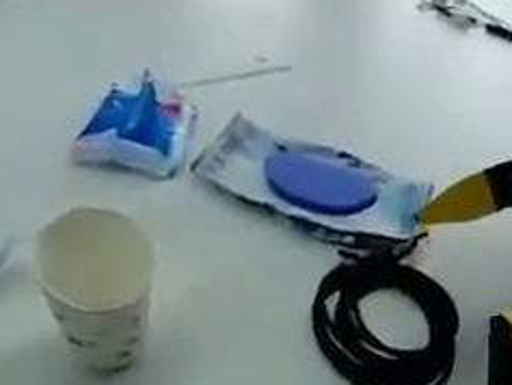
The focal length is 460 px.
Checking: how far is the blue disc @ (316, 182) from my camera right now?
41.0 centimetres.
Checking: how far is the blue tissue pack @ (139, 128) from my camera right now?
44.0 centimetres.
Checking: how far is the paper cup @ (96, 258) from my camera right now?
23.9 centimetres.
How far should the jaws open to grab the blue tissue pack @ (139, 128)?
10.8 centimetres.
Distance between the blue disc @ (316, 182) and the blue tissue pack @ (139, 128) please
17.5 centimetres.
